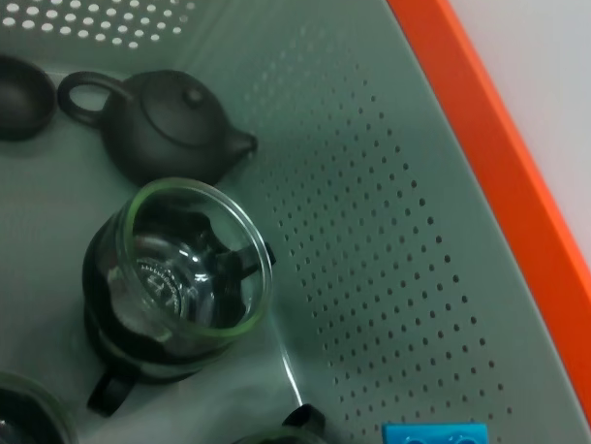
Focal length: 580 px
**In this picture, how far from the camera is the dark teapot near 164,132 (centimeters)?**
33.7 cm.

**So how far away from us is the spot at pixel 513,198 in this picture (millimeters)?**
253 mm.

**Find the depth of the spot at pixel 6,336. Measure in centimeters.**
28.4 cm.

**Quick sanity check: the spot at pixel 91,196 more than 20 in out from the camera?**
No.

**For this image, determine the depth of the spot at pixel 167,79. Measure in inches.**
14.2 in.

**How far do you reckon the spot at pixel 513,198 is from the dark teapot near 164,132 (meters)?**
0.193 m.

